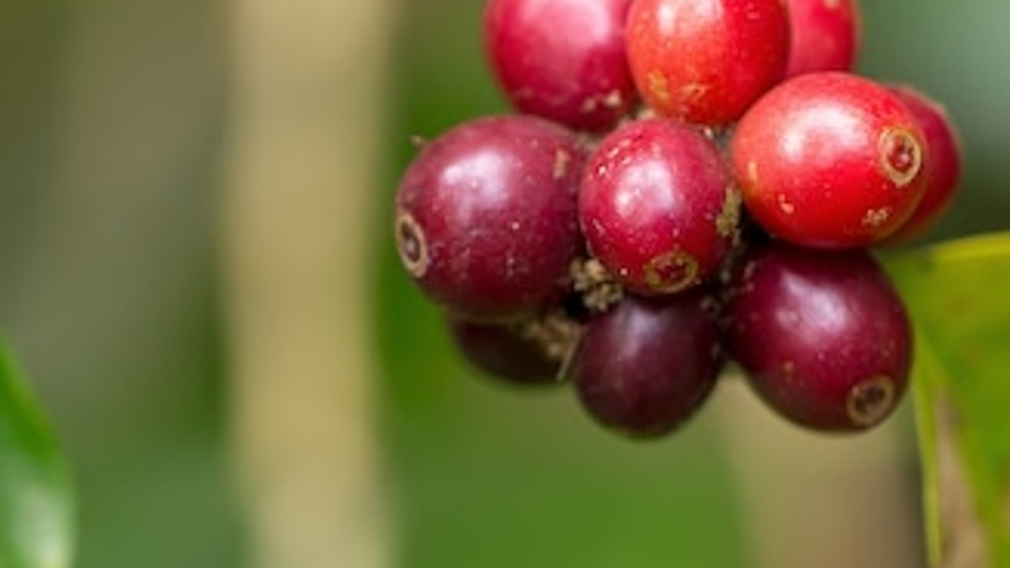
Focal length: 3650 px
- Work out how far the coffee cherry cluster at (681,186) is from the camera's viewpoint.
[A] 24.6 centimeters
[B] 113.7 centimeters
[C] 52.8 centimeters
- A
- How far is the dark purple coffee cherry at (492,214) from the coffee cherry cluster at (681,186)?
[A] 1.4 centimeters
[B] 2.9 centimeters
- A
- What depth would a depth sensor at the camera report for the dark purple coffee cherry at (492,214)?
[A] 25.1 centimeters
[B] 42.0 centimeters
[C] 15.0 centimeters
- A
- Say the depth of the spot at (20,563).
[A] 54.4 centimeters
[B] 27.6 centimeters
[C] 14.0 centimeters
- B
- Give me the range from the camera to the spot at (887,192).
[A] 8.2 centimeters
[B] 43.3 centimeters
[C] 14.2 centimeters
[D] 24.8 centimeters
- D
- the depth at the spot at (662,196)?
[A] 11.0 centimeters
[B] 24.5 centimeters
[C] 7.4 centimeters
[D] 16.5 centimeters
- B
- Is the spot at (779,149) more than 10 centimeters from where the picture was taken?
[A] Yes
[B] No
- A
